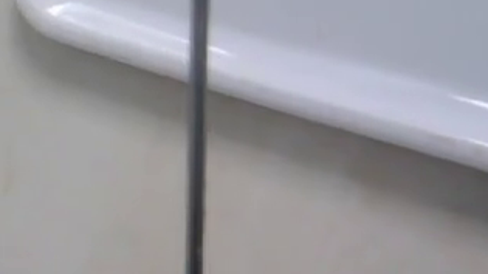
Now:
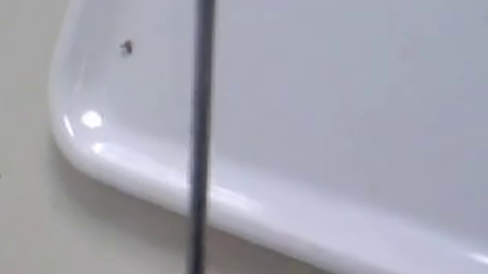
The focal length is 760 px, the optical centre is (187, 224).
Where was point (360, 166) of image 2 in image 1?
[306, 12]
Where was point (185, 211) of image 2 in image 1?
[143, 64]
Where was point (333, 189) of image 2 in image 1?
[282, 35]
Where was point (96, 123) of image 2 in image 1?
out of view
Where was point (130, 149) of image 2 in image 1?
[91, 9]
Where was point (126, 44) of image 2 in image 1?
out of view
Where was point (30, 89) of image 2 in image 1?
out of view
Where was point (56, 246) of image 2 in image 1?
[20, 109]
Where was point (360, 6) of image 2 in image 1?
out of view
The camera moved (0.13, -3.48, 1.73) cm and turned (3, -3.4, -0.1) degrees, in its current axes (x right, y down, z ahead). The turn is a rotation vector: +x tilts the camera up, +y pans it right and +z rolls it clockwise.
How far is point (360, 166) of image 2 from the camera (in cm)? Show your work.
Same point in image 1: (306, 12)
Lens distortion: small
Without the rotation = (306, 12) rotated by (-3, 3.4, 0.1) degrees = (351, 52)
Parallax in y = 52 - 166 = -114 px
Pixels from centre = 52 - 224 = -172 px
Depth = (focal length * move down - pixels from centre * move ahead) / parallax = (760 * (-3.48) - (-172) * 1.73) / (-114) = (-2644.8 - (-297.56)) / (-114) = -2347.24 / (-114) = 20.6 cm
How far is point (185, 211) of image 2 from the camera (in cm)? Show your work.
Same point in image 1: (143, 64)
Lens distortion: small
Without the rotation = (143, 64) rotated by (-3, 3.4, 0.1) degrees = (189, 105)
Parallax in y = 105 - 211 = -106 px
Pixels from centre = 105 - 224 = -119 px
Depth = (focal length * move down - pixels from centre * move ahead) / parallax = (760 * (-3.48) - (-119) * 1.73) / (-106) = (-2644.8 - (-205.87)) / (-106) = -2438.93 / (-106) = 23.0 cm
